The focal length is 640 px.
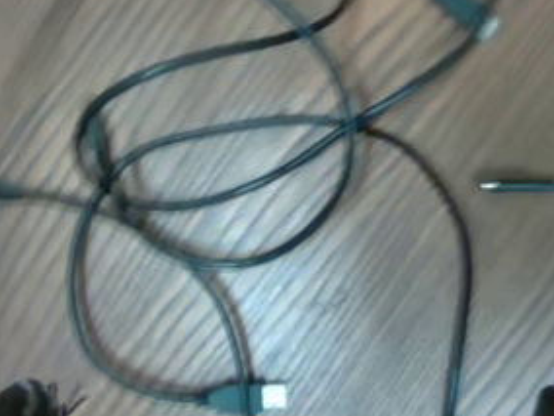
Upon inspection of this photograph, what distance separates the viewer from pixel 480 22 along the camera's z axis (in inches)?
12.97

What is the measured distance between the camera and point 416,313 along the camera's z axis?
337 millimetres

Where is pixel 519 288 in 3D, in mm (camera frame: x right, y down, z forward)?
(129, 42, 330)

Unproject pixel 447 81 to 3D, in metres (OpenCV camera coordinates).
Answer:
(0.092, -0.068, 0.333)

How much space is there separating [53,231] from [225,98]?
0.122 m

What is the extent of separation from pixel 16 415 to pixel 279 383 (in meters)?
0.275

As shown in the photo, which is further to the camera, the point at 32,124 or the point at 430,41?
the point at 32,124

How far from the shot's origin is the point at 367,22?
0.337 m

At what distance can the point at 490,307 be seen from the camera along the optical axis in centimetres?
33.2

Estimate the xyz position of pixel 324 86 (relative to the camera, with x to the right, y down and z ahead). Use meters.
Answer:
(0.027, -0.066, 0.341)

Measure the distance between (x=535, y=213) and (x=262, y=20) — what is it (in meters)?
0.180

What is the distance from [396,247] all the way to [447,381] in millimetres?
76

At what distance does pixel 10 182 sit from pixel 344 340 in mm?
206

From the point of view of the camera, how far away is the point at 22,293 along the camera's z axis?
1.193 feet

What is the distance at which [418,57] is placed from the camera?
33.4cm

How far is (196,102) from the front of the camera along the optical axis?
0.349 m

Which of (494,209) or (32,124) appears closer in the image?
(494,209)

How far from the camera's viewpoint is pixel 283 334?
345 millimetres

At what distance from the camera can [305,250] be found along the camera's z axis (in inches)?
13.51

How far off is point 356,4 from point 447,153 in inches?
3.71

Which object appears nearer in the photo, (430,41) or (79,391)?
(430,41)
